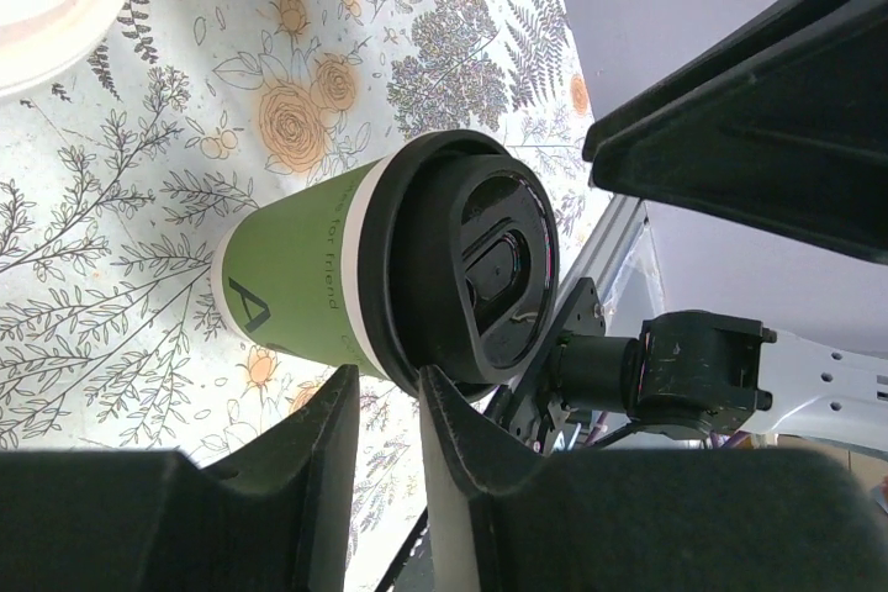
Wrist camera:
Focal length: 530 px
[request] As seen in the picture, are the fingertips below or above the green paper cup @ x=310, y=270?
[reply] The fingertips appear below the green paper cup @ x=310, y=270 in the picture.
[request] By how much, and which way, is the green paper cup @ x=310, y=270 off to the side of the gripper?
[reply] About 2.5 cm to the left.
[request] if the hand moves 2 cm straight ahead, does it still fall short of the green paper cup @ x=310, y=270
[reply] yes
